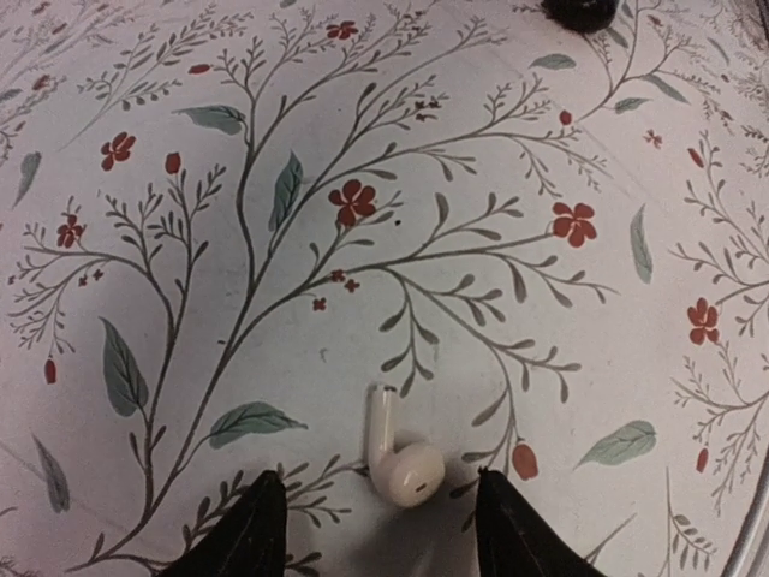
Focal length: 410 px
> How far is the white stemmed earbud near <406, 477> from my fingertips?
My estimate: 8 millimeters.
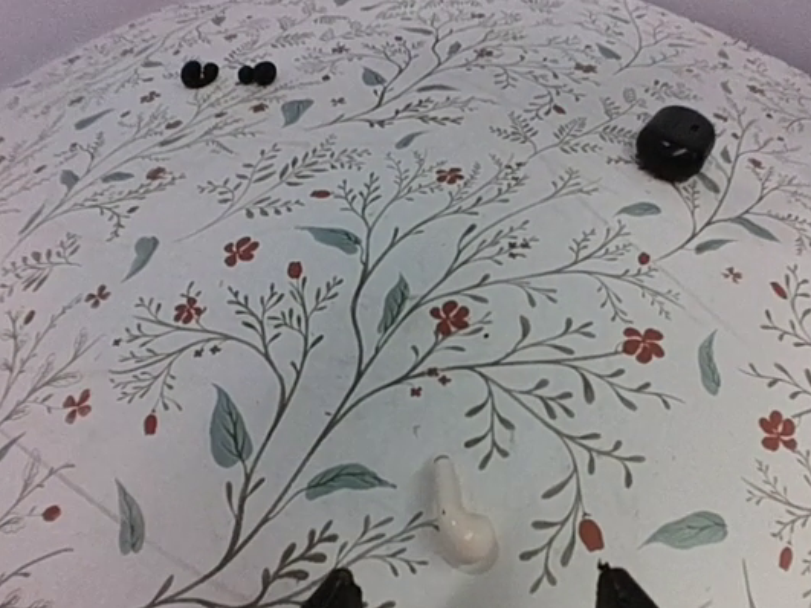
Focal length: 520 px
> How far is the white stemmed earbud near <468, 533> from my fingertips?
My estimate: 48 millimeters.
